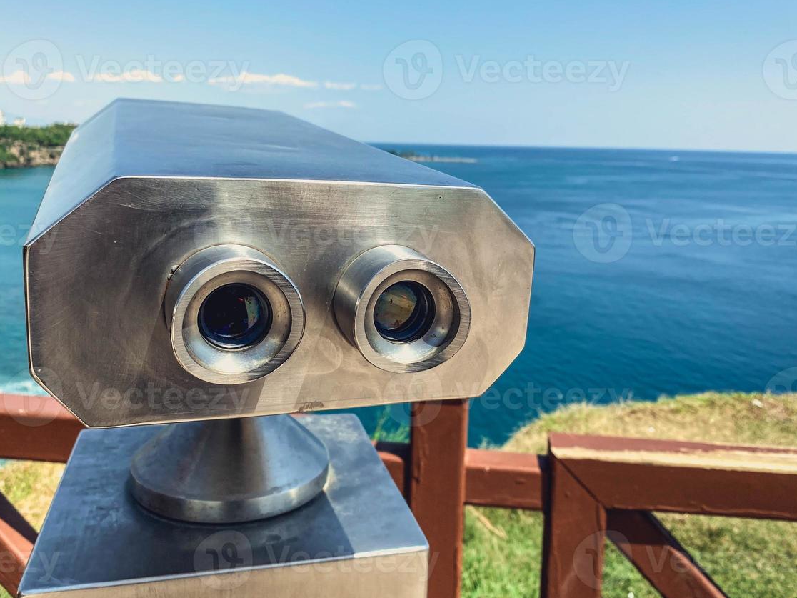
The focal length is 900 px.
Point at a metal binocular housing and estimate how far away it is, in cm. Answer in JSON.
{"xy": [263, 271], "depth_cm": 32.4}
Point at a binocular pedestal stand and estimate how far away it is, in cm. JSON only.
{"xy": [229, 469], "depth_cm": 43.2}
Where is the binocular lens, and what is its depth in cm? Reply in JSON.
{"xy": [235, 316], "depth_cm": 34.9}
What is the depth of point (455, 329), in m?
0.356
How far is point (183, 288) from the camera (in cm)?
31.8
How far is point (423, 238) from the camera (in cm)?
36.4
